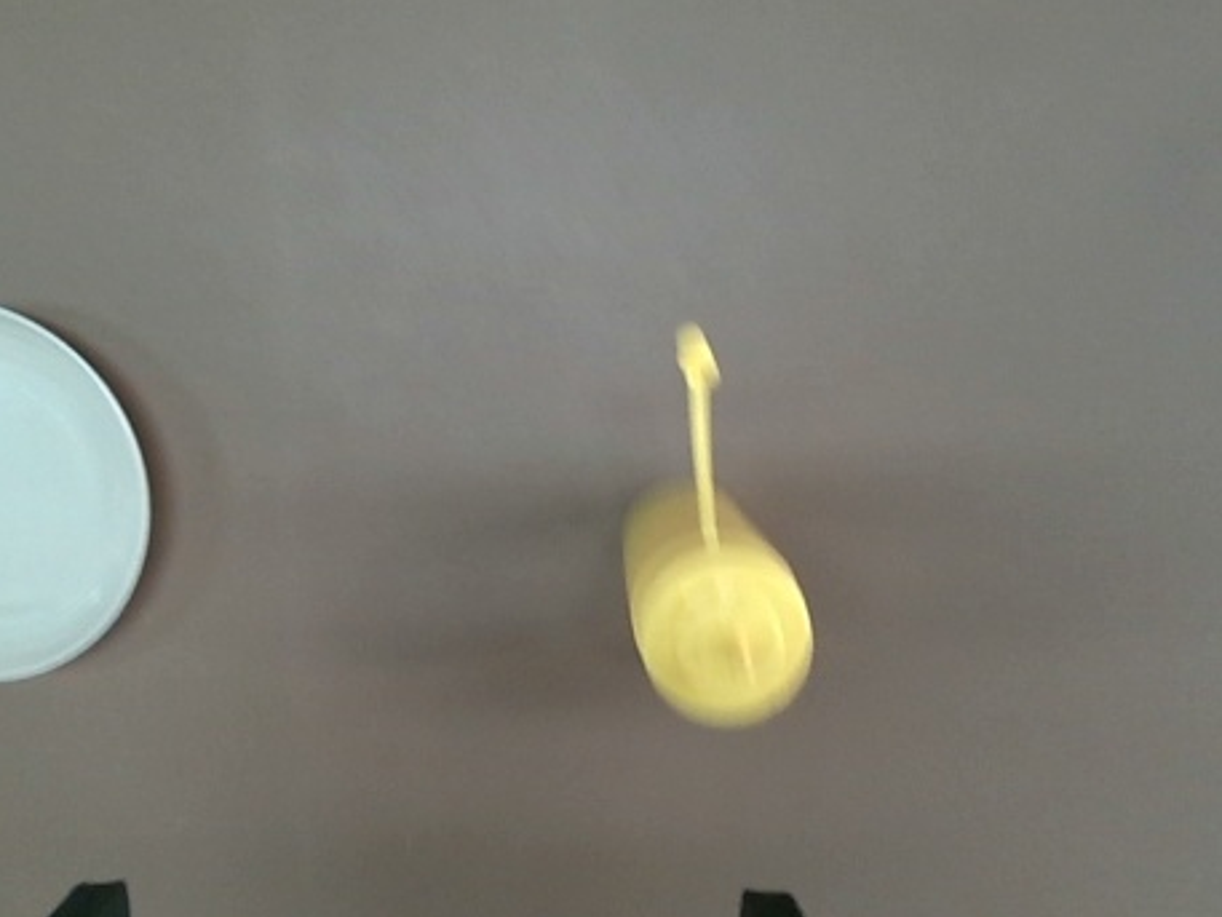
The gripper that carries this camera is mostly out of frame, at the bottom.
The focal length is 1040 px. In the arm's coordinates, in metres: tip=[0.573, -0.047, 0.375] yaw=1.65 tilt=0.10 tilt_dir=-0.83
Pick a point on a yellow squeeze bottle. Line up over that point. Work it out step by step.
Yellow squeeze bottle: at (723, 626)
Spot straight below the gripper: (538, 527)
Offset right in the picture: about 0.071 m
Offset up in the picture: about -0.006 m
Picture right, in the arm's axes = (cos(yaw), sin(yaw)) = (cos(1.65), sin(1.65)) = (-0.079, 0.997)
Picture up, in the arm's axes = (-sin(yaw), cos(yaw)) = (-0.997, -0.079)
Move = offset right * picture right + offset up * picture up = 0.071 * (-0.079, 0.997) + (-0.006) * (-0.997, -0.079) = (0.000, 0.071) m
Goal = tip + move = (0.573, -0.047) + (0.000, 0.071) = (0.573, 0.024) m
Distance to move = sqrt(0.000^2 + 0.071^2) = 0.071 m
Lined up before the move (within 0.02 m)? 0.071 >= 0.02, so no
